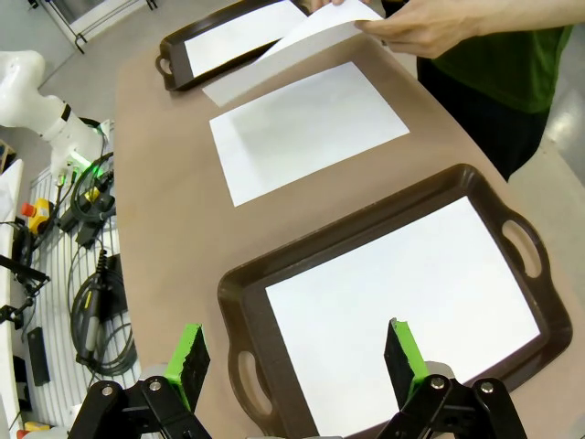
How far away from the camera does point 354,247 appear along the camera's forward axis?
1.375ft

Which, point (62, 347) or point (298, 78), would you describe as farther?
point (62, 347)

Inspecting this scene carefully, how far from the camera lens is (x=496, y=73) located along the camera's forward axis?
47.2cm

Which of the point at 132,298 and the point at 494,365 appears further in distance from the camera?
the point at 132,298

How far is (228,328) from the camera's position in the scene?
1.275ft

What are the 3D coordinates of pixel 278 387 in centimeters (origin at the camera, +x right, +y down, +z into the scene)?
(-1.9, 18.9, 36.5)

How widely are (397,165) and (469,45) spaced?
293 millimetres

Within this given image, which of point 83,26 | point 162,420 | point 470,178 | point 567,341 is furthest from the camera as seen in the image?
point 83,26

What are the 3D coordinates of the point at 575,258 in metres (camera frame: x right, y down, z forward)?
(1.277, 0.131, 1.101)

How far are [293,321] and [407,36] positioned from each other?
1.231ft

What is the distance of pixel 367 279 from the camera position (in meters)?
0.40

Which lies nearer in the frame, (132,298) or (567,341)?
(567,341)

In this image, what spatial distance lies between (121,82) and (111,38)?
361.6 cm

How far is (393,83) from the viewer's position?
531mm

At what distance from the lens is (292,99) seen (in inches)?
22.21

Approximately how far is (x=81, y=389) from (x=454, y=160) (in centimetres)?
86.4

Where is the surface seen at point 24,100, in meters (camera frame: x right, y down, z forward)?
(-0.647, -0.310, 0.553)

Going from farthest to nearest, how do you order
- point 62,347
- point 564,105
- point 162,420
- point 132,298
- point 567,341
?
point 564,105 > point 62,347 > point 132,298 > point 567,341 > point 162,420

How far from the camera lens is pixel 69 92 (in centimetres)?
284.8

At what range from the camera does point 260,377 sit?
376 millimetres

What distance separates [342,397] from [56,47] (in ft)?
17.04

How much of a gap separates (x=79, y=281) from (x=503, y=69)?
3.347 feet

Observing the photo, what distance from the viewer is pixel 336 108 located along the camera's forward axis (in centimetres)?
53.2
